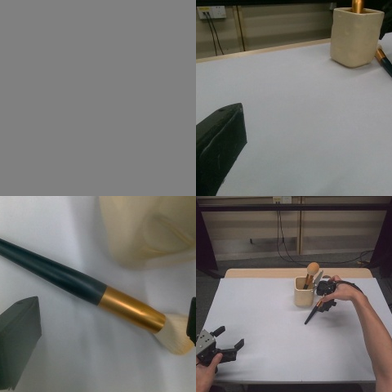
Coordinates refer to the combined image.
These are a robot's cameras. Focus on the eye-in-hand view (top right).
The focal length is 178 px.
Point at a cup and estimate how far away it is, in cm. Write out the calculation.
Position in the image: (357, 37)
Edges: (353, 67), (358, 14)
Apparent size = √((358 - 353)² + (67 - 14)²) = 53 px
True size ≈ 10.2 cm
Distance = focal length × true size / apparent size = 178 × 10.2 / 53 = 34.3 cm
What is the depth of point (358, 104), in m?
0.272
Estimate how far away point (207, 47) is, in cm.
130.4
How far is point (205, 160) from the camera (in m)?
0.061
